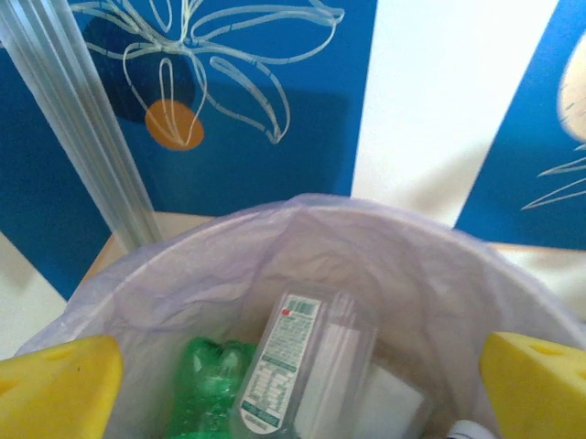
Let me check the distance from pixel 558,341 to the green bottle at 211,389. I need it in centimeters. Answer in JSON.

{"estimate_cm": 19.7}

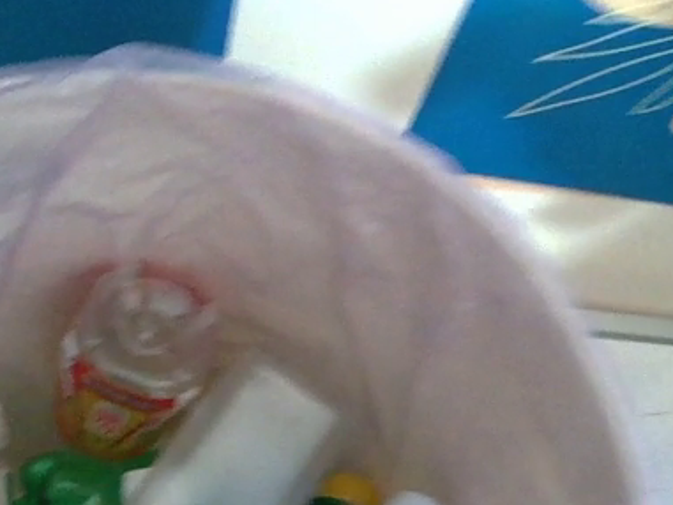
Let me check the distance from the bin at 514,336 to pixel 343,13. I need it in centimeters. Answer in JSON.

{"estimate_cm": 22.3}

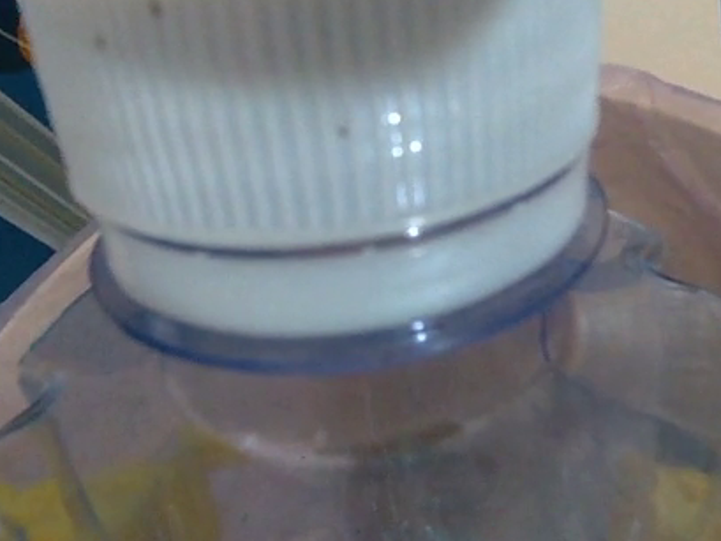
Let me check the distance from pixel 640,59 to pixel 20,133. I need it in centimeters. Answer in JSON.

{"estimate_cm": 35.3}

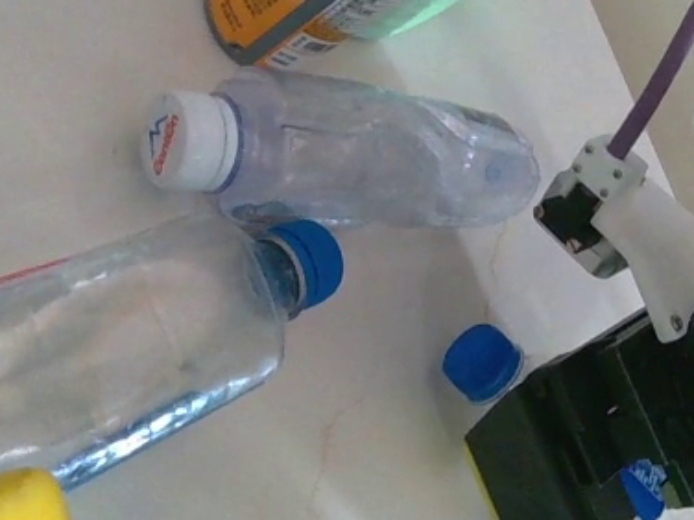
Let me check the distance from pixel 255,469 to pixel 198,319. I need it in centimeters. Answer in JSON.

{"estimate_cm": 7.9}

